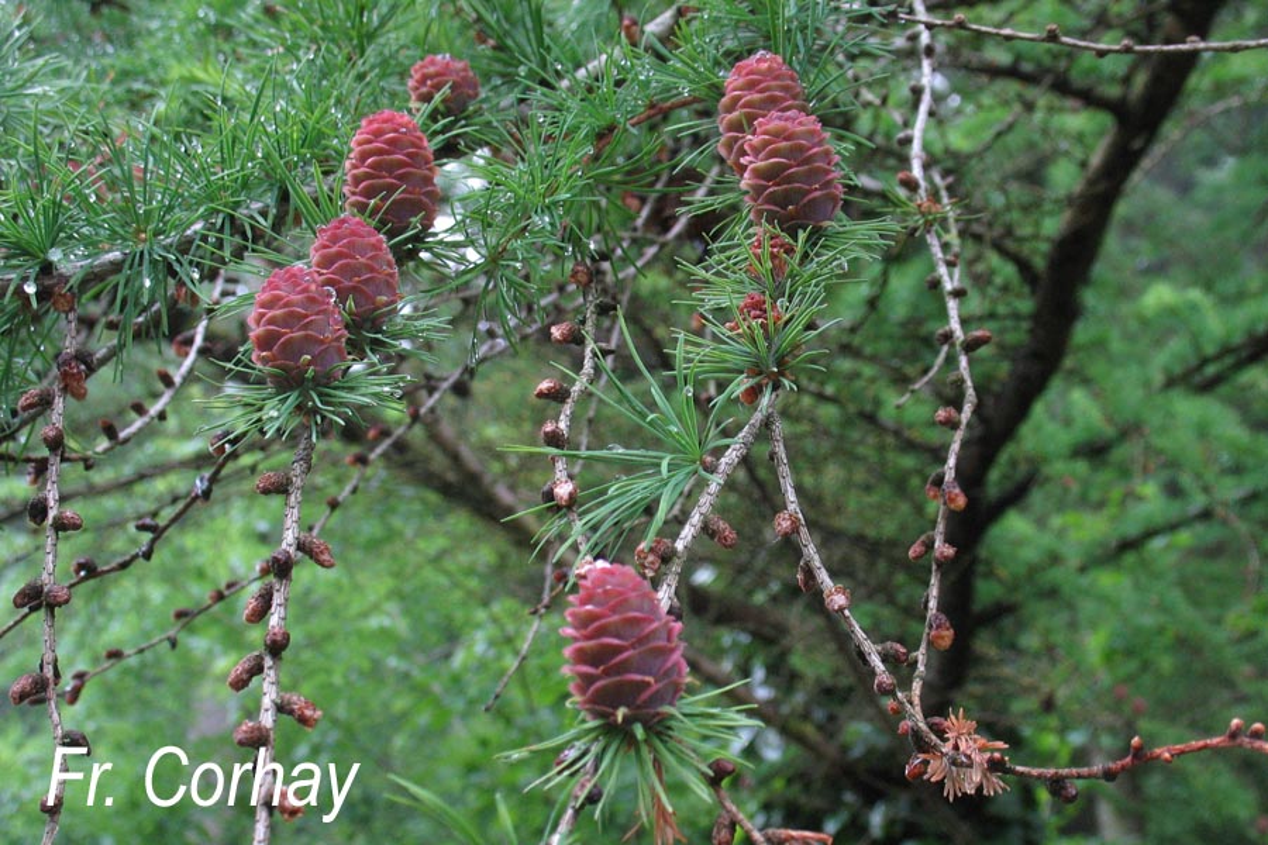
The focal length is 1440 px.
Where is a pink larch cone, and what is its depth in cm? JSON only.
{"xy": [622, 648], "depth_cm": 25.4}
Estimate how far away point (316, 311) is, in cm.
30.2
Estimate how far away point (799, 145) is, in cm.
32.8
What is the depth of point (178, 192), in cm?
34.3
